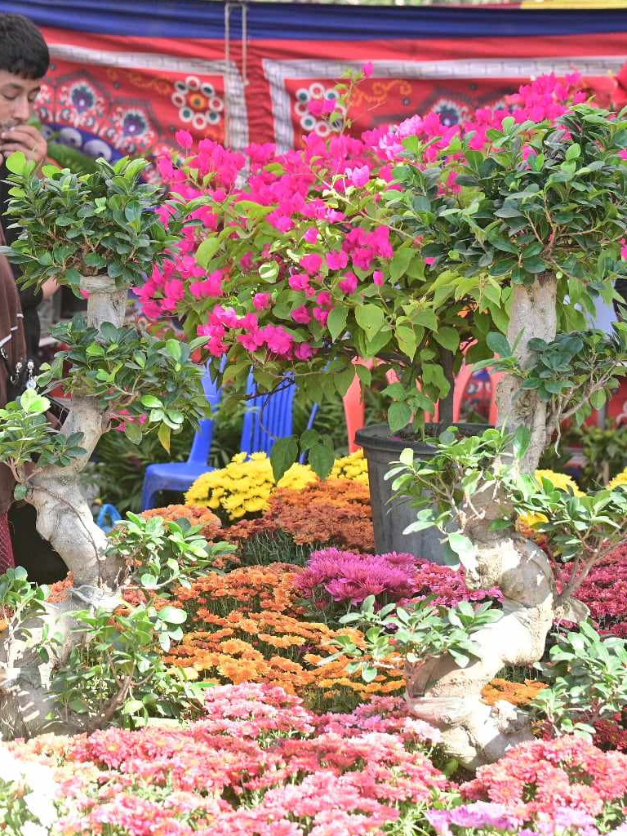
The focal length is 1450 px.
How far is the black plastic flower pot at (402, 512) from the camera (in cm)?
316.8
